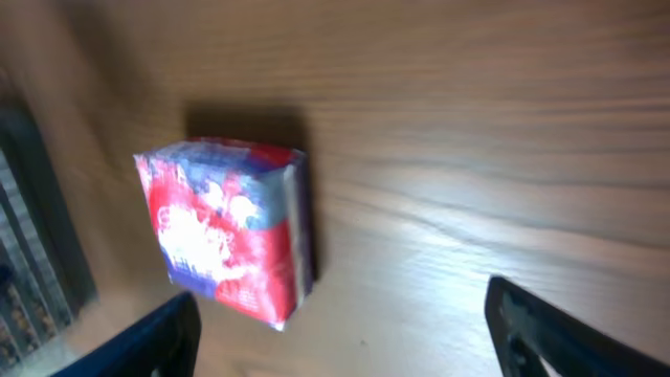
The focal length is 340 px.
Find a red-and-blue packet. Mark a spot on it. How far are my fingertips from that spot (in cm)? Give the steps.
Where the fingertips would meet: pixel (331, 311), depth ≈ 9.5 cm
Red-and-blue packet: pixel (224, 187), depth ≈ 21.4 cm
Forward = object depth - fingertip depth = 21.4 - 9.5 = 11.9 cm
Right of the fingertips ≈ -6.8 cm
Down from the fingertips ≈ -3.4 cm
Total distance = √(forward² + right² + down²) = √(11.9² + (-6.8)² + (-3.4)²) = 14.1 cm
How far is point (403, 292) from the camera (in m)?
0.24
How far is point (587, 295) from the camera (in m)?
0.18
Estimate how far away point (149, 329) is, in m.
0.07
